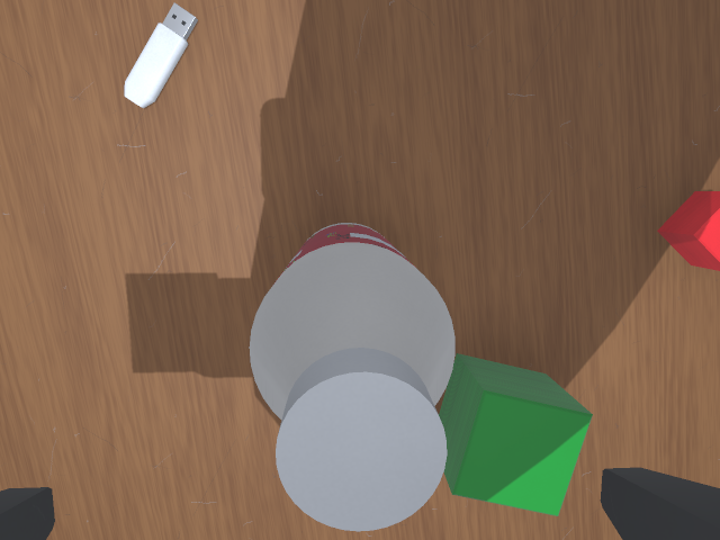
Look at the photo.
### What depth would a depth sensor at the camera report for the bottle located at [356, 398] (cm)? No need to be exact. Format: JSON
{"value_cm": 8}

### How far into the scene is the plug located at [160, 56], counting from the camera (cm)? No need to be exact. Format: JSON
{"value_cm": 23}

### Where along the depth axis is the block located at [510, 435], counting from the camera (cm)? No need to be exact. Format: JSON
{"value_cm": 22}

### Range to point [244, 239] (cm)? No need to be exact. Format: JSON
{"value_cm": 26}

### does point [422, 197] exceed 10 cm in distance from the camera
Format: JSON
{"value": true}

### Report the depth value at point [367, 277]. [cm] No need to be exact. Format: JSON
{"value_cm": 12}

